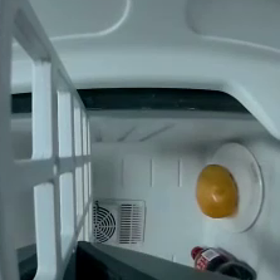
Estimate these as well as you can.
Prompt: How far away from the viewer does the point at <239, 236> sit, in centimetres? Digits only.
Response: 30.1

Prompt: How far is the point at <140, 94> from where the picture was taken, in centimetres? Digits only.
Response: 13.1

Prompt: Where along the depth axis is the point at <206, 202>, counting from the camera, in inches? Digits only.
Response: 12.4

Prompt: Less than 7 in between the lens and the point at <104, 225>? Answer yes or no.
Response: No

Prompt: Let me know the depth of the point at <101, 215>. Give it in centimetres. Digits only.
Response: 37.1

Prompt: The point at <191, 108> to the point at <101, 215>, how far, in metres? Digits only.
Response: 0.312

